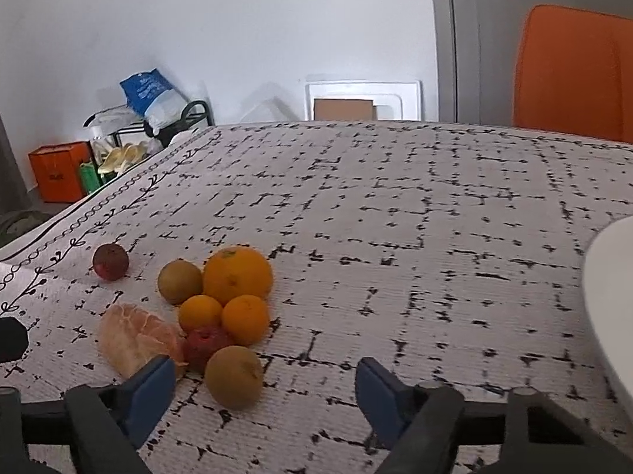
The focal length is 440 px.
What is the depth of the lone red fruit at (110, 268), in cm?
30.5
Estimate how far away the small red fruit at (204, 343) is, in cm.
21.1
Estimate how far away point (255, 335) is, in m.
0.217
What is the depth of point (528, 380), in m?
0.168
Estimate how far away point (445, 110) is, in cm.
151.8
